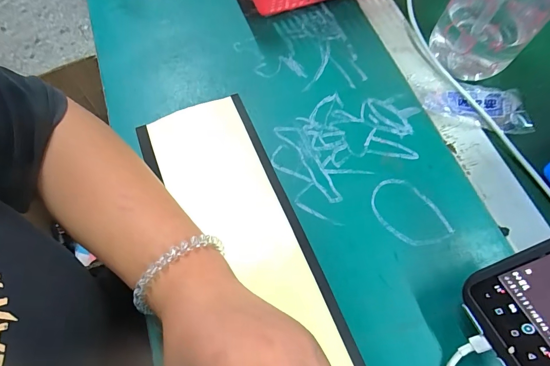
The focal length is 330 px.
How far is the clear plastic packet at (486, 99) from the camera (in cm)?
32.1
